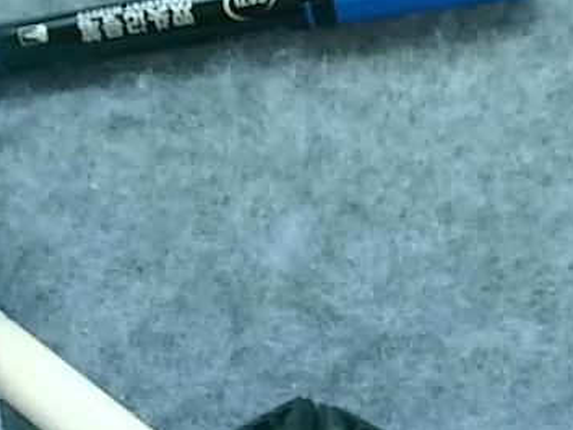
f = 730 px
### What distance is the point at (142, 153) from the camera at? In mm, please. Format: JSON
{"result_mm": 156}

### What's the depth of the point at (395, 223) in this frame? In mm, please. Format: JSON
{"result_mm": 142}

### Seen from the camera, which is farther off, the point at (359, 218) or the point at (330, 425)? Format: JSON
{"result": "point at (359, 218)"}

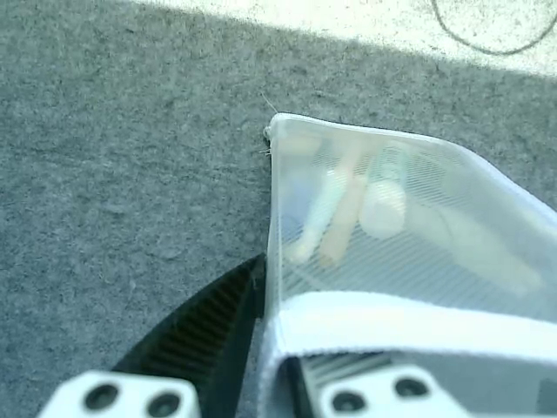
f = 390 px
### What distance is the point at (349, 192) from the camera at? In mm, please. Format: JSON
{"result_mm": 240}

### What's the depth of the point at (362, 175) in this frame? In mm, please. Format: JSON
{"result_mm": 251}

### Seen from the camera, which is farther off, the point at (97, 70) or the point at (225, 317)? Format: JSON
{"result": "point at (97, 70)"}

